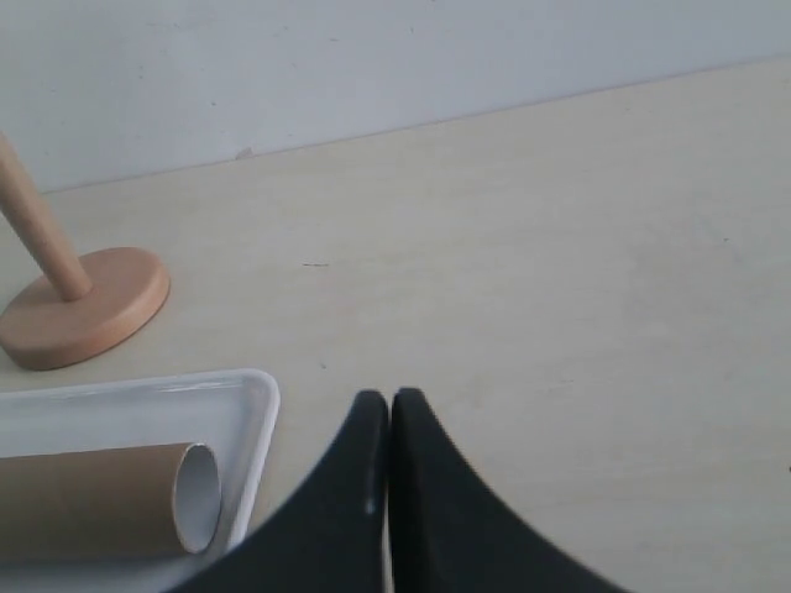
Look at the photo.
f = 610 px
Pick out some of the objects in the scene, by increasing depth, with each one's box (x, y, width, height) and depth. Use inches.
brown cardboard tube: [0, 444, 221, 118]; 11.0 in
white tray: [0, 369, 279, 224]; 14.9 in
wooden paper towel holder: [0, 133, 169, 238]; 18.7 in

